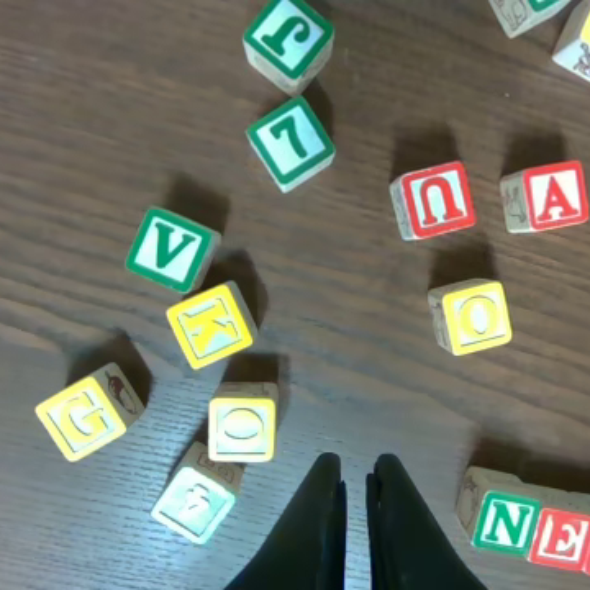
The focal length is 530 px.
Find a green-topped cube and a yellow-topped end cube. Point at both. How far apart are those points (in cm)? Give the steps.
Green-topped cube: pixel (292, 145), depth ≈ 23.5 cm
Yellow-topped end cube: pixel (467, 304), depth ≈ 24.8 cm
Offset in the image plane ≈ 10.6 cm
Depth offset = 24.8 − 23.5 = 1.3 cm
Total distance = √(offset in the image plane² + depth offset²) = √(10.6² + 1.3²) = 10.7 cm
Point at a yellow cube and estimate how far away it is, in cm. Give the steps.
Position in the image: (212, 325)
Edge pixels: (177, 341), (246, 310)
Span in the image = √((246 − 177)² + (341 − 310)²) = 76 px
Actual span ≈ 3.3 cm
Distance = focal length × actual span ÷ span in the image = 530 × 3.3 ÷ 76 = 23.0 cm
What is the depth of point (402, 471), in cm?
8.3
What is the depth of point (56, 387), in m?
0.262
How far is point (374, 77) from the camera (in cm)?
26.5
